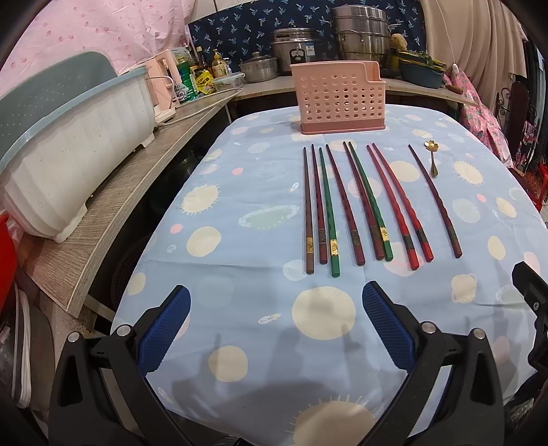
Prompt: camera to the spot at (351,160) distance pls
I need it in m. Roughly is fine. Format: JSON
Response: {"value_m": 0.31}

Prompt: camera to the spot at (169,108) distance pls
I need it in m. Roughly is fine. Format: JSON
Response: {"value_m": 0.57}

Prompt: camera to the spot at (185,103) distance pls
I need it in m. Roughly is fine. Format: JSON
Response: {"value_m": 0.74}

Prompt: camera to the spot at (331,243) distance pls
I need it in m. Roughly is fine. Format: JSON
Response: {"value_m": 0.21}

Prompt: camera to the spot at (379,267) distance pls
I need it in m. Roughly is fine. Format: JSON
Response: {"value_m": 0.18}

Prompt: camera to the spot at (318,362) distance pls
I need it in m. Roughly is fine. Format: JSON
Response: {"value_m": 0.14}

